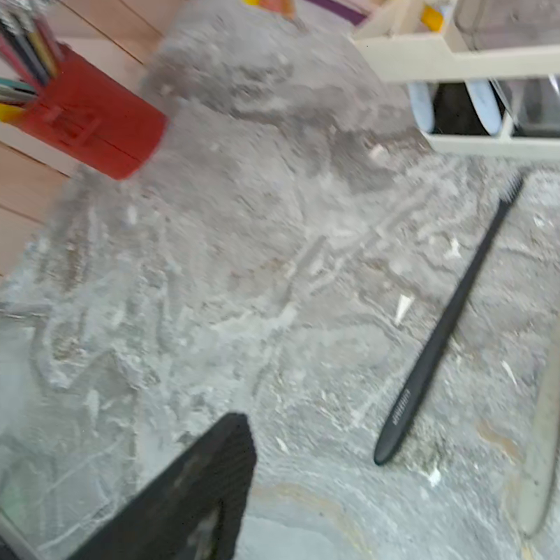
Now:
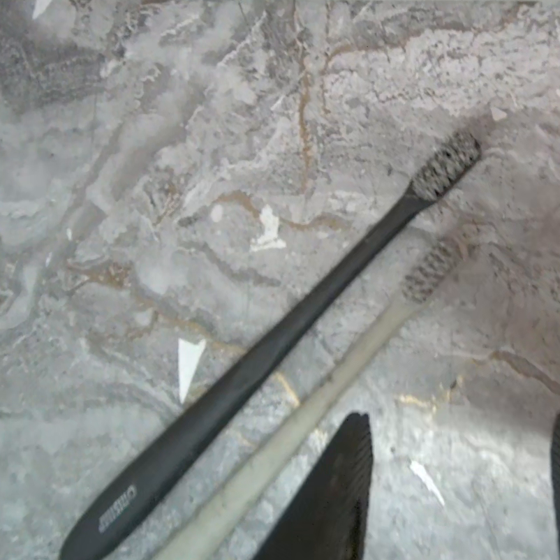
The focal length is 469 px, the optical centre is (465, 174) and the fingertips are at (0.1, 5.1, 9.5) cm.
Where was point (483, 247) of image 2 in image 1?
[551, 261]
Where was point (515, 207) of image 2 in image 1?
out of view
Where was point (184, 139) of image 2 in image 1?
[424, 208]
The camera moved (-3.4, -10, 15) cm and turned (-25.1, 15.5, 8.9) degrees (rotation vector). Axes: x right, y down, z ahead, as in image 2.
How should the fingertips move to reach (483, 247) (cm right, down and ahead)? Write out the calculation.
In image 1: (551, 261)
Lens distortion: small
Corrected for the turn = (551, 261) rotated by (25.1, -15.5, -8.9) degrees = (418, 47)
Shift in y = 47 - 247 = -200 px
Pixels from centre = 47 - 174 = -127 px
Depth = (focal length * move down - pixels from centre * move ahead) / shift = (469 * (-10) - (-127) * 15) / (-200) = (-4690 - (-1905)) / (-200) = -2785 / (-200) = 13.9 cm
Right of the camera: about 0.5 cm
Down from the camera: about 2.0 cm
Offset = (right, down, depth) - fingertips = (0.5, 2.0, 13.9) - (0.1, 5.1, 9.5) = (0.4, -3.1, 4.4) cm
Between the fingers? no
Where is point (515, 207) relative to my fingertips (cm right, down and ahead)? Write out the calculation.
In image 1: out of view, so can't triangulate
Depth: about 13.4 cm
Right of the camera = (x - centre x) * depth / focal length = (515 - 465) * 13.4 / 469 = 1.4 cm
Down from the camera = (y - centre y) * depth / focal length = (207 - 174) * 13.4 / 469 = 0.9 cm
Offset = (right, down, depth) - fingertips = (1.4, 0.9, 13.4) - (0.1, 5.1, 9.5) = (1.3, -4.2, 3.9) cm
Between the fingers? no
